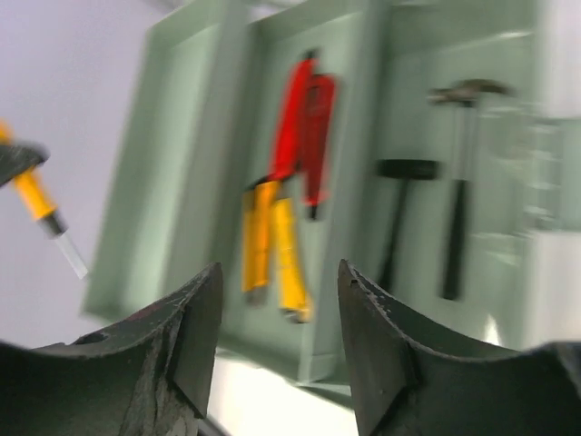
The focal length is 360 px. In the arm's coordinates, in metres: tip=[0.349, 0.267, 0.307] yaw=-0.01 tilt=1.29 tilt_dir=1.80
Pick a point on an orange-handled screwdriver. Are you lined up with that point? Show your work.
Orange-handled screwdriver: at (41, 206)
Spot straight below the gripper: (460, 312)
Gap right in the picture ≈ -0.229 m
Gap up in the picture ≈ 0.073 m
Picture right, in the arm's axes = (cos(yaw), sin(yaw)) = (cos(-0.01), sin(-0.01)) = (1.000, -0.010)
Picture up, in the arm's axes = (-sin(yaw), cos(yaw)) = (0.010, 1.000)
Move = gap right × picture right + gap up × picture up = -0.229 × (1.000, -0.010) + 0.073 × (0.010, 1.000) = (-0.228, 0.075) m
Goal = tip + move = (0.349, 0.267) + (-0.228, 0.075) = (0.121, 0.342) m
Length of the move = √((-0.228)² + 0.075²) = 0.240 m
Lined up (within 0.02 m)? 0.240 ≥ 0.02, so no
